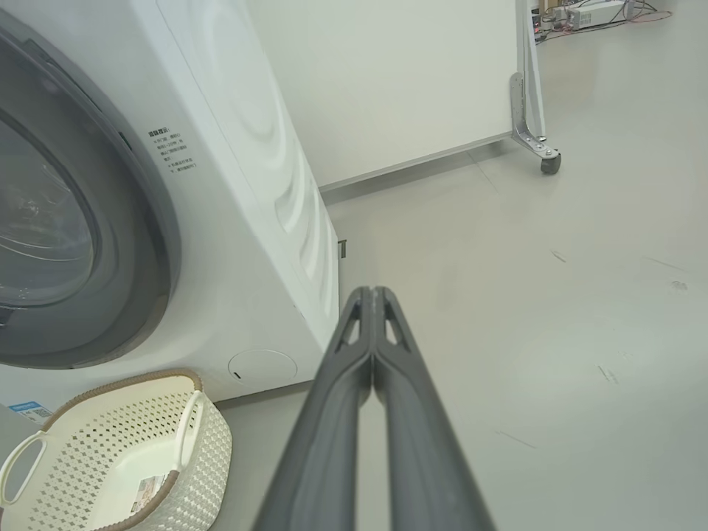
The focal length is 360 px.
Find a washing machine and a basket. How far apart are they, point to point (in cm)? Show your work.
Washing machine: pixel (110, 233), depth ≈ 40.8 cm
Basket: pixel (130, 467), depth ≈ 64.6 cm
Gap in the image plane ≈ 41.4 cm
Depth gap = 64.6 - 40.8 = 23.8 cm
Distance = sqrt(gap in the image plane^2 + depth gap^2) = sqrt(41.4^2 + 23.8^2) = 47.8 cm
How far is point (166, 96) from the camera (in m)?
0.352
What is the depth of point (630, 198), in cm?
82.1
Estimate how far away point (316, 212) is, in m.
0.840
